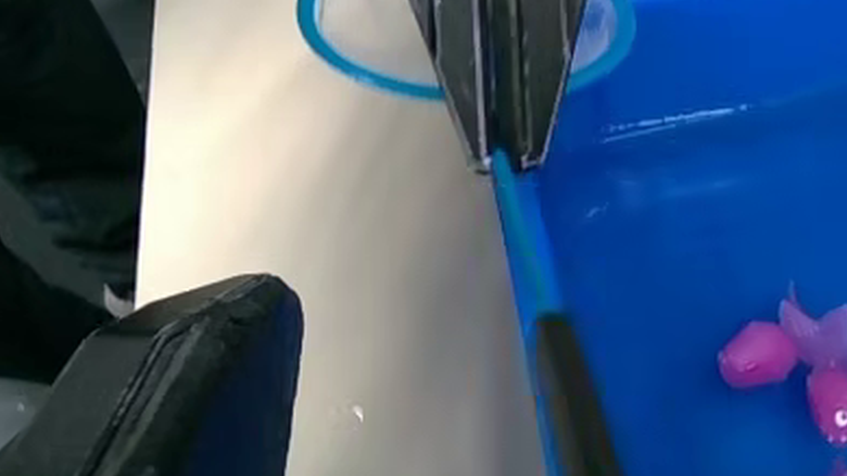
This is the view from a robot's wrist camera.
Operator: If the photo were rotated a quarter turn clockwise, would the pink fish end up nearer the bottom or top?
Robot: bottom
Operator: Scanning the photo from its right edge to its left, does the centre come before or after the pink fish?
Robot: after
